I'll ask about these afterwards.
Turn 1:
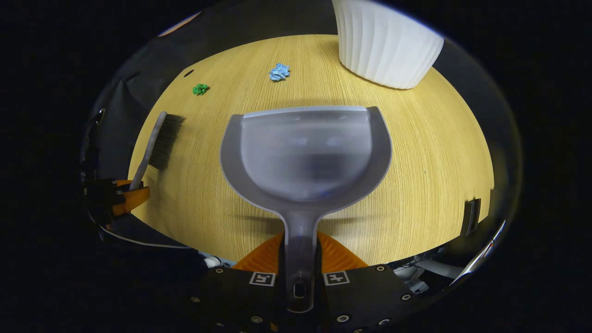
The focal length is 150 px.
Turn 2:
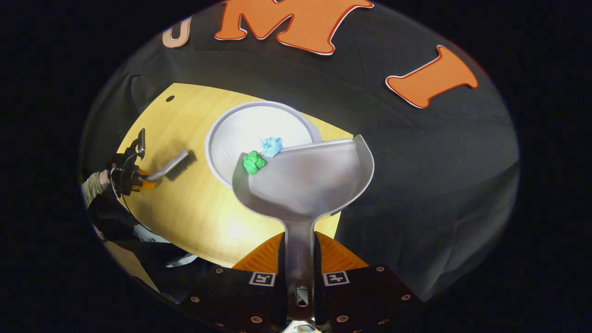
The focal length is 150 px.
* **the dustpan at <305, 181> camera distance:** 183 millimetres
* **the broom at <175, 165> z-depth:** 406 millimetres
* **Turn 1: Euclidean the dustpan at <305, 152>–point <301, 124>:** 43 millimetres
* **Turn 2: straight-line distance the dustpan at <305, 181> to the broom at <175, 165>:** 503 millimetres
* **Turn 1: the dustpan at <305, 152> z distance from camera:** 181 millimetres
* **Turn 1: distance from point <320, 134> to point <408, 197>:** 158 millimetres
